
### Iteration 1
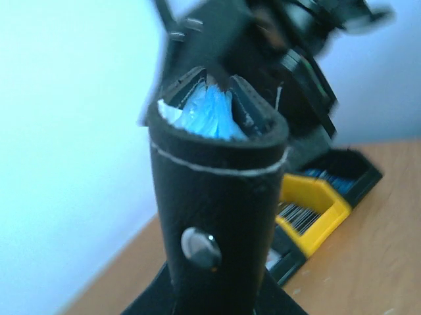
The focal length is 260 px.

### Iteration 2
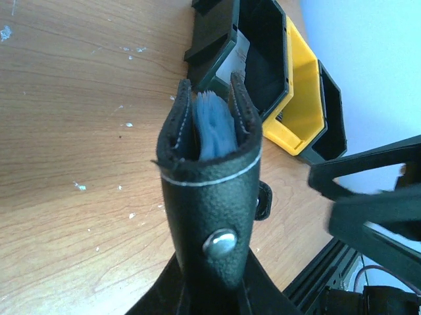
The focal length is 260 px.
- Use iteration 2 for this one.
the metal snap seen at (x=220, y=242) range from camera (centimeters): 5.0

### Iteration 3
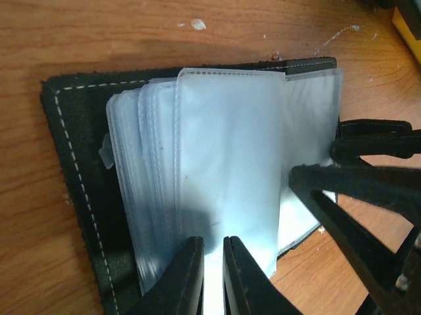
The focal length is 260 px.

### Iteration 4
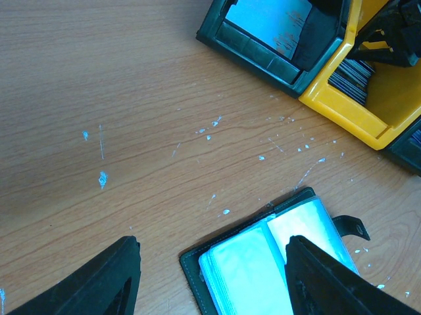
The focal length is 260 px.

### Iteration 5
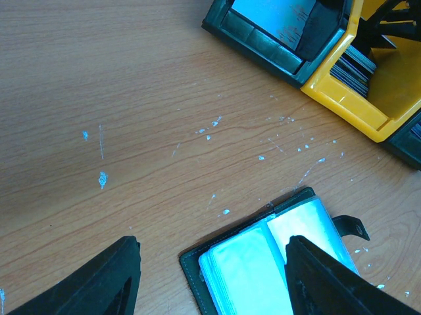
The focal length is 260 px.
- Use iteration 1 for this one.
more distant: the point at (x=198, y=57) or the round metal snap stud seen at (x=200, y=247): point at (x=198, y=57)
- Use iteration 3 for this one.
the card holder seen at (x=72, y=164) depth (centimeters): 7.0

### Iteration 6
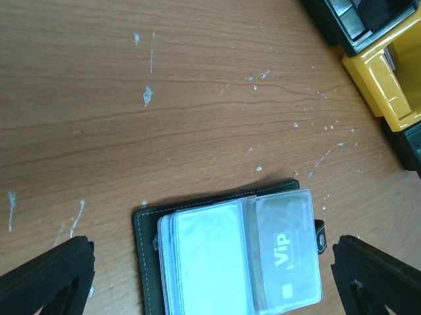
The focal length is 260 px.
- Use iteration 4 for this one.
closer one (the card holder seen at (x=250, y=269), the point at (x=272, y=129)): card holder seen at (x=250, y=269)
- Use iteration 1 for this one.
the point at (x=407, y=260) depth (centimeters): 35.5
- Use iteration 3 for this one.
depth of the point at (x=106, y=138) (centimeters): 7.5
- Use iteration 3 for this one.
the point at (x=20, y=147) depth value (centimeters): 6.5
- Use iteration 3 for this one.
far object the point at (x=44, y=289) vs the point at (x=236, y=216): point at (x=236, y=216)
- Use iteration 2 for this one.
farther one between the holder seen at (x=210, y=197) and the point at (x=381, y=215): point at (x=381, y=215)
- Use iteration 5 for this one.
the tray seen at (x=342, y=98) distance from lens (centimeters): 28.0
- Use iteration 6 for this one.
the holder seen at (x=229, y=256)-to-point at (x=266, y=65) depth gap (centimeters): 5.7
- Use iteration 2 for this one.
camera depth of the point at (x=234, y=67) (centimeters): 36.9
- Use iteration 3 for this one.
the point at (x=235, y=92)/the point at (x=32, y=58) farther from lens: point at (x=235, y=92)
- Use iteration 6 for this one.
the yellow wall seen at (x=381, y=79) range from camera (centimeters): 28.5
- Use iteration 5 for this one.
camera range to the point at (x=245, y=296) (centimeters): 20.6
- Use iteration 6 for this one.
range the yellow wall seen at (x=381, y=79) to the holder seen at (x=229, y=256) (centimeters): 26.0
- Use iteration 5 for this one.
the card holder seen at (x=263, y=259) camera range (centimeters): 22.1
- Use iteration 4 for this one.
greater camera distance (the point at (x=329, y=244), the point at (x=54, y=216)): point at (x=329, y=244)
